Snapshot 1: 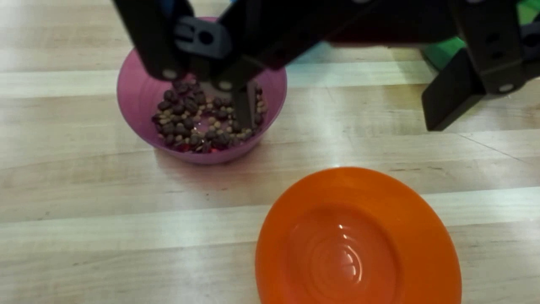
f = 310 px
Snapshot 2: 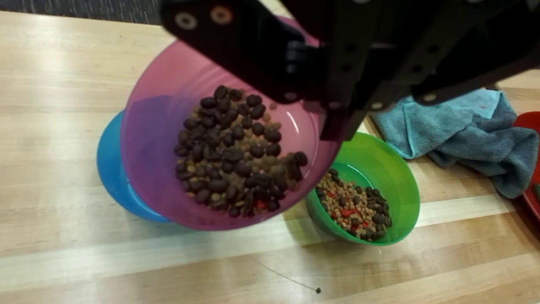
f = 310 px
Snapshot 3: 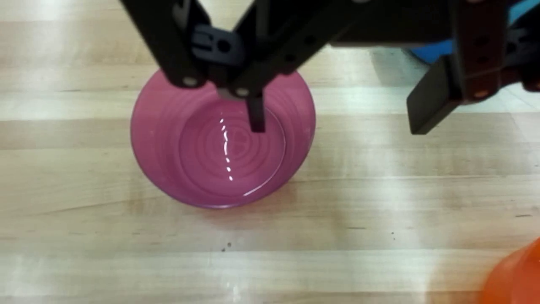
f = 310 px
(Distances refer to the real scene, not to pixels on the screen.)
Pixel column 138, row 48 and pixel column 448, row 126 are 267 mm apart.
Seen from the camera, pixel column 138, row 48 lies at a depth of 270 mm.
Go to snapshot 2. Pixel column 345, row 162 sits 386 mm from the camera.
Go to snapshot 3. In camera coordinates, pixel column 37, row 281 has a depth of 204 mm.
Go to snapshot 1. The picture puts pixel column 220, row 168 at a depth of 296 mm.
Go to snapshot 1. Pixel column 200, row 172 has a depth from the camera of 293 mm.
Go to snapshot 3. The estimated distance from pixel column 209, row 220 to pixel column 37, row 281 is 117 mm.
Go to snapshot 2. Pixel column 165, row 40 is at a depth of 393 mm.
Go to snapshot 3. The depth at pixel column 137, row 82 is 259 mm.
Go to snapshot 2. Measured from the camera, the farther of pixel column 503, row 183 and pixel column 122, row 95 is pixel column 503, row 183.
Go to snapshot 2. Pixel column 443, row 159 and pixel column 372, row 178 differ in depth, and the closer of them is pixel column 372, row 178.
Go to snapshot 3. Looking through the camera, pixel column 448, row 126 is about 245 mm away.
